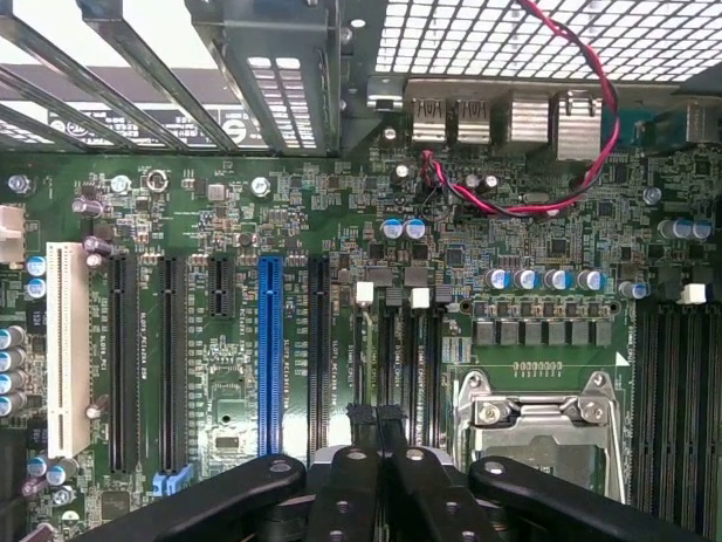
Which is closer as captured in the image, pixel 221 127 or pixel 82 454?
pixel 221 127

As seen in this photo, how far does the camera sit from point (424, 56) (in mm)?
147

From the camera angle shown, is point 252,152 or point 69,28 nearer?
point 69,28

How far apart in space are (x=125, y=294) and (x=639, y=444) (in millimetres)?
232

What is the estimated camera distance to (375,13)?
0.395ft

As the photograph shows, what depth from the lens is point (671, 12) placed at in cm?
12.0

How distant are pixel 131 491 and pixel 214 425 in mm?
46

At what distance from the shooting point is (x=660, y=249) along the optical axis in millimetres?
205

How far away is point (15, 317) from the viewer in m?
0.191

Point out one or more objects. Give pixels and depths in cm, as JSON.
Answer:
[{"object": "silver processor socket", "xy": [544, 413], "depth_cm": 19.8}]

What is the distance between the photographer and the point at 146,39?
0.097 meters

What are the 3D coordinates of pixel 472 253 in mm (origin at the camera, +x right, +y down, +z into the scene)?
(48, -8, 201)

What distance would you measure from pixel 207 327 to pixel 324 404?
0.197 feet

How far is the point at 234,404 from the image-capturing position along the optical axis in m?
0.197

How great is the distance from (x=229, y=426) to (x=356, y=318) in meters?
0.072

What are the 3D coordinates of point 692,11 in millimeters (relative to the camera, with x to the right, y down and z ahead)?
(86, -67, 120)

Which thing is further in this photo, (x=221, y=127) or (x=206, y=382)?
(x=206, y=382)

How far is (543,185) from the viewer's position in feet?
0.664
